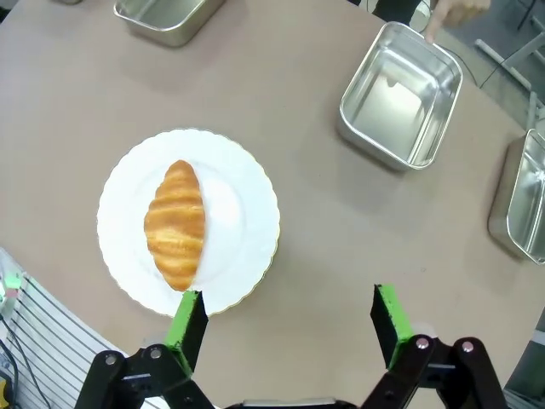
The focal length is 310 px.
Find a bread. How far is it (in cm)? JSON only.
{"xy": [175, 224], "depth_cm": 31.2}
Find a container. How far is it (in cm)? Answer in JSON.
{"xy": [400, 106], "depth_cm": 37.8}
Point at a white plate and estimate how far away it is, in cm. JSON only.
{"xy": [246, 256], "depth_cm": 34.9}
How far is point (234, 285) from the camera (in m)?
0.344
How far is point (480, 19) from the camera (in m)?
1.386
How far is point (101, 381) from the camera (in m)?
0.084
